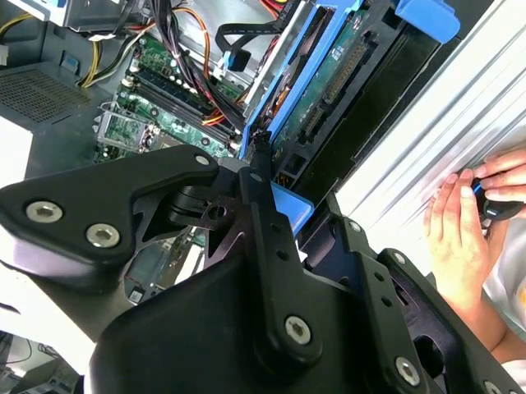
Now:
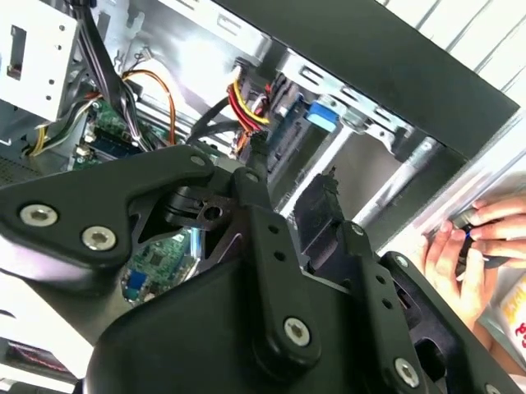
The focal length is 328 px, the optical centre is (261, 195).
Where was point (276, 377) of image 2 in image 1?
on the gripper
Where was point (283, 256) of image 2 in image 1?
on the gripper
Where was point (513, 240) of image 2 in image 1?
[524, 184]
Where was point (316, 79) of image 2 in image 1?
out of view
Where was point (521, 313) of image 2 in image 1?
out of view
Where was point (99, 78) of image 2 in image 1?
out of view
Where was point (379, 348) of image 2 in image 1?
on the gripper
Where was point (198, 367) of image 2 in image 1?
on the gripper
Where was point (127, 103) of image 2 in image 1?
[172, 22]
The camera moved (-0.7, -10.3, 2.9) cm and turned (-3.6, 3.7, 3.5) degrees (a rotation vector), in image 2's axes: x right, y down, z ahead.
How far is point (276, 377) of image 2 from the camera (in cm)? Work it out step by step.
In image 1: it moves with the camera, so can't triangulate
Depth ≈ 6.0 cm
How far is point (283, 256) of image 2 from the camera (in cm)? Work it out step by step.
In image 1: it moves with the camera, so can't triangulate
Depth ≈ 8.2 cm
